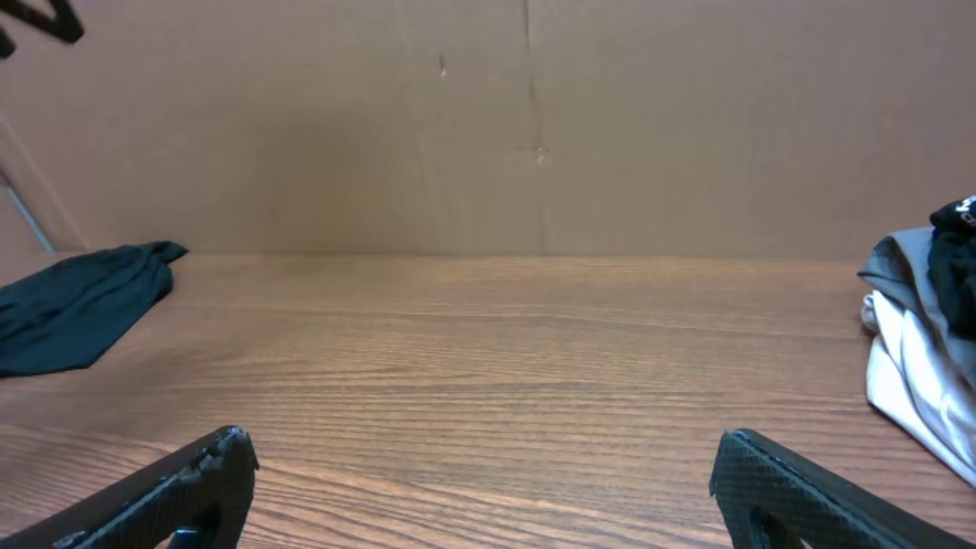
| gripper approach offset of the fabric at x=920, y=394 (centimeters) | 19 |
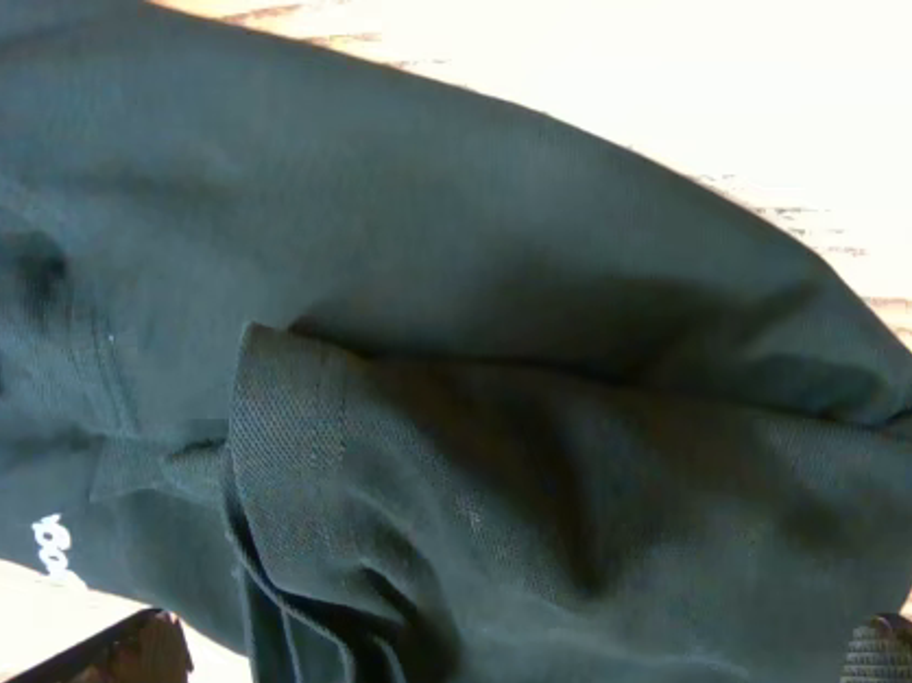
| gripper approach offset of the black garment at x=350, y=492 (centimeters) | 5 |
